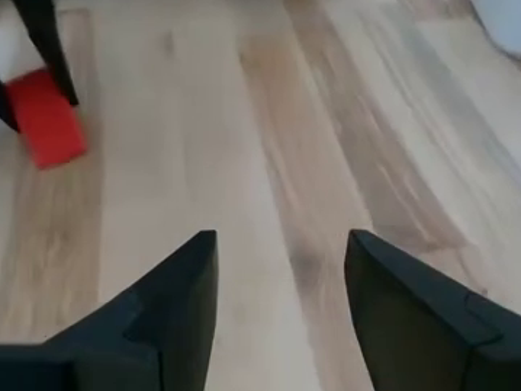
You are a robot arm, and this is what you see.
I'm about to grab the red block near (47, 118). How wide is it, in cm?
3.0 centimeters

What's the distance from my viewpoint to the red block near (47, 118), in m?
0.270 meters

